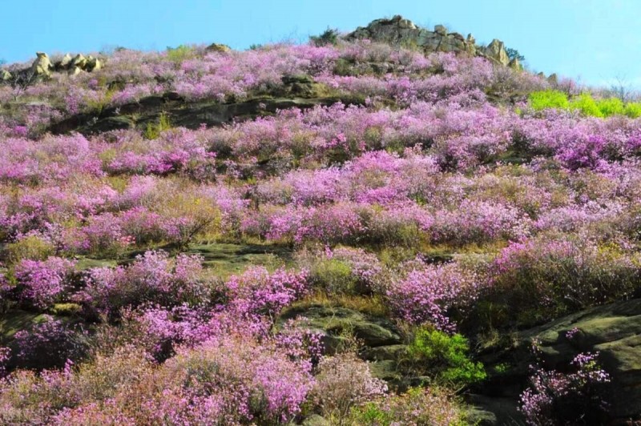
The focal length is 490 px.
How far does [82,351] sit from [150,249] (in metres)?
2.94

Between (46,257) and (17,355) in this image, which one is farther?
(46,257)

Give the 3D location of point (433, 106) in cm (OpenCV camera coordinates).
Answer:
(428, -407, 1852)

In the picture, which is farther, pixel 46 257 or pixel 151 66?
pixel 151 66

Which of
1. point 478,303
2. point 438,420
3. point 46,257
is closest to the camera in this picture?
point 438,420

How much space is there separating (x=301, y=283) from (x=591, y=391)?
448cm

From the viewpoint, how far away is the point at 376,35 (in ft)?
95.1

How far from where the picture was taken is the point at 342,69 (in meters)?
23.6

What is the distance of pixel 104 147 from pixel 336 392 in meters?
15.3

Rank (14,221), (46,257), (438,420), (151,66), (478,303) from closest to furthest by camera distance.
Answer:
1. (438,420)
2. (478,303)
3. (46,257)
4. (14,221)
5. (151,66)

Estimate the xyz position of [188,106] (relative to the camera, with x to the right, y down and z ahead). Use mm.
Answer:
(-5741, -4659, 21219)

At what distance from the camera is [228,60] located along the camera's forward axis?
26.8 m

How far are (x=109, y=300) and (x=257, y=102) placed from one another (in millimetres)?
13707

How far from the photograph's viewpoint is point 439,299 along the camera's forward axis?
720 centimetres

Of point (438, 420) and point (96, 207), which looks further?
point (96, 207)

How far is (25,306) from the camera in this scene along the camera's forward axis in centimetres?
851

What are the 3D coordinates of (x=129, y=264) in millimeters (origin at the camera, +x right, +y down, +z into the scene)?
(-3506, 948, 8938)

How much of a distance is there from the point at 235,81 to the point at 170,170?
873 centimetres

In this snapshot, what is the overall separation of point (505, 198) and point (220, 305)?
6.61m

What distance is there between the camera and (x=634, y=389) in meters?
4.79

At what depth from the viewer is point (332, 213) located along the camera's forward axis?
407 inches

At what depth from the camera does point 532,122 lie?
15.4 metres

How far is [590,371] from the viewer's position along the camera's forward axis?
512 cm
